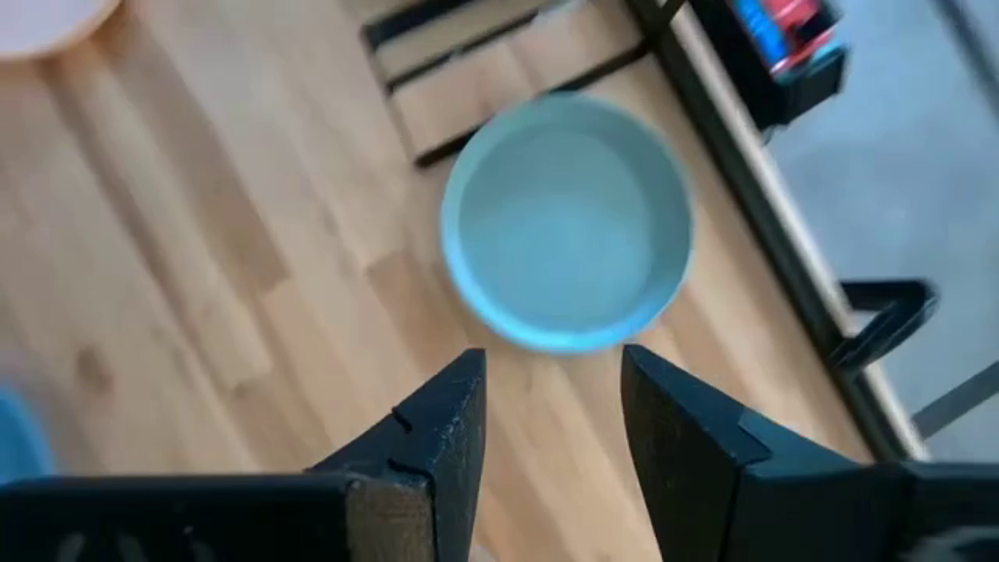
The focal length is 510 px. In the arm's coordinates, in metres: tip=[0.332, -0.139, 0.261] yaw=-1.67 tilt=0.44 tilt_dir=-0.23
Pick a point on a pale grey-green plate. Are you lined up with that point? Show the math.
Pale grey-green plate: at (568, 219)
Spot straight below the gripper: (500, 335)
Offset right in the image: about 0.051 m
Offset up in the image: about 0.089 m
Image right, in the arm's axes = (cos(yaw), sin(yaw)) = (cos(-1.67), sin(-1.67)) = (-0.099, -0.995)
Image up, in the arm's axes = (-sin(yaw), cos(yaw)) = (0.995, -0.099)
Move = offset right * image right + offset up * image up = 0.051 * (-0.099, -0.995) + 0.089 * (0.995, -0.099) = (0.084, -0.060) m
Target = tip + move = (0.332, -0.139) + (0.084, -0.060) = (0.416, -0.199) m
Length of the move = sqrt(0.084^2 + (-0.060)^2) = 0.103 m
Lined up (within 0.02 m)? 0.103 >= 0.02, so no
